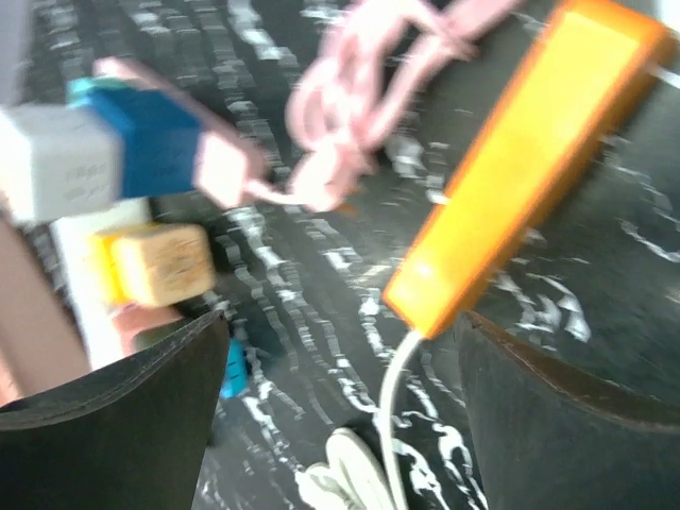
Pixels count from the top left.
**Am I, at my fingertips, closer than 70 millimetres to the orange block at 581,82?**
Nope

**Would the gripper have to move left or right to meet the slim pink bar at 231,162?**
I'm going with left.

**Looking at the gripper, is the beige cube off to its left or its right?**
left

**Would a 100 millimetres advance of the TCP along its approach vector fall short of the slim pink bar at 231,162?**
Yep

